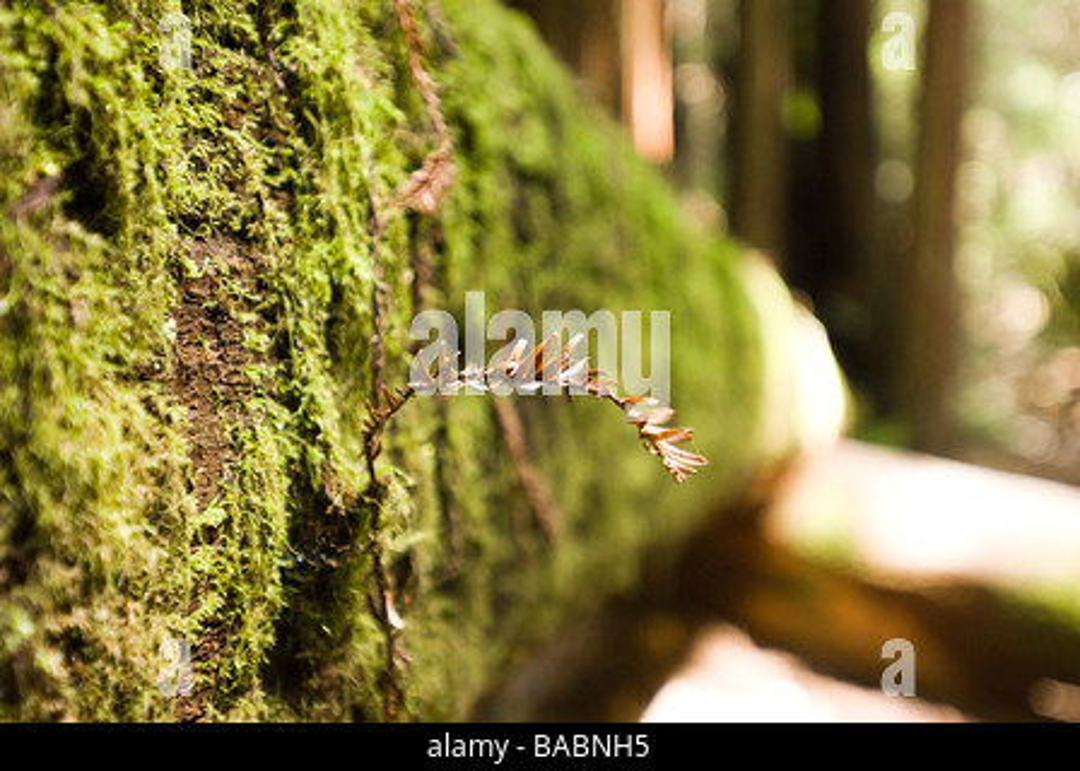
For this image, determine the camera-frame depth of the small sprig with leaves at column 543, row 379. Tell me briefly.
I'd say 220mm.
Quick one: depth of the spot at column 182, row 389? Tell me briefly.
Looks like 201mm.
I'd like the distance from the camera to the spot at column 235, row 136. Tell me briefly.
It's roughly 213mm from the lens.
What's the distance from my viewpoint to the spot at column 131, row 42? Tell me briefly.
I'd say 186mm.
